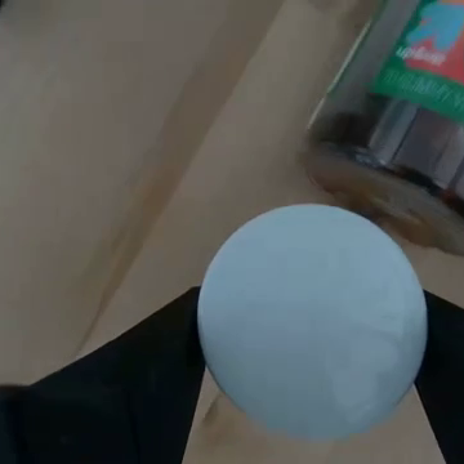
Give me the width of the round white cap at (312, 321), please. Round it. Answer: 5 centimetres
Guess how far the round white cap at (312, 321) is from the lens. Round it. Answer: 9 centimetres
